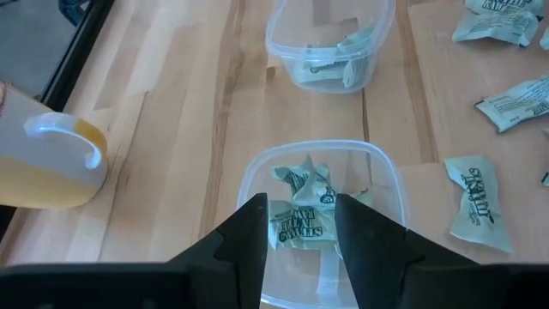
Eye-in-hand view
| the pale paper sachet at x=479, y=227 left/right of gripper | right |
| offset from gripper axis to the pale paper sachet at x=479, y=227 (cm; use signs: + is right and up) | (10, -3) |
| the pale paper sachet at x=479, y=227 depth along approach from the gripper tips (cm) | 3 |
